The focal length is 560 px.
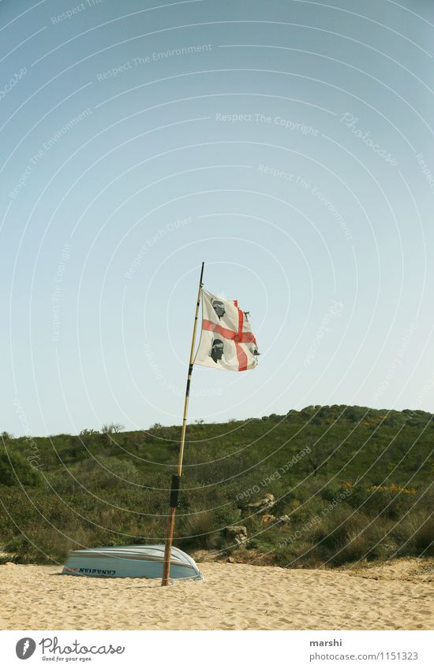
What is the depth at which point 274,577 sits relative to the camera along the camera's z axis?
586 inches

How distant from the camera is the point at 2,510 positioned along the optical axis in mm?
22000

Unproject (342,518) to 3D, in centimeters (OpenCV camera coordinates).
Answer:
(415, 609, 1834)

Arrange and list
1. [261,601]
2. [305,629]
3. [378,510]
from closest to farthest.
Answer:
[305,629] < [261,601] < [378,510]

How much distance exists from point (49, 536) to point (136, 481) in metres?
7.68

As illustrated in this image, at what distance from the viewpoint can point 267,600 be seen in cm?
1141

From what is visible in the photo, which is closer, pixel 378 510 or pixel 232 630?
pixel 232 630

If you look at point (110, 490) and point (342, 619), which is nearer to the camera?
point (342, 619)

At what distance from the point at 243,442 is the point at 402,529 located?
1981cm

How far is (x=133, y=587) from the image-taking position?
43.2 feet

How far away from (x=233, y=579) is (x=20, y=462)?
58.9ft

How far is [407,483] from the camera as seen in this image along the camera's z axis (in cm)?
2256

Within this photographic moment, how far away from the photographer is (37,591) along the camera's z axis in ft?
42.7

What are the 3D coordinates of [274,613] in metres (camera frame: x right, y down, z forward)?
(1.07, 5.13, 10.23)

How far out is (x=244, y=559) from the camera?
58.2 feet

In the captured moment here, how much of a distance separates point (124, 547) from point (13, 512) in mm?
7968

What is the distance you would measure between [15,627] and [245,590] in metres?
5.40

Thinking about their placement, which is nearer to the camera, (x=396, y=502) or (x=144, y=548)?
(x=144, y=548)

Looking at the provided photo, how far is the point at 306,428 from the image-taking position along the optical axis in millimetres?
40219

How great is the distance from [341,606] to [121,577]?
624 centimetres

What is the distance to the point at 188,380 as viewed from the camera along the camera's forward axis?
41.3ft

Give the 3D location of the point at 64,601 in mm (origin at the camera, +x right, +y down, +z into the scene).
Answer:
(-3150, 5519, 11484)

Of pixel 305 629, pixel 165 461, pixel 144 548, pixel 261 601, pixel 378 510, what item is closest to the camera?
pixel 305 629
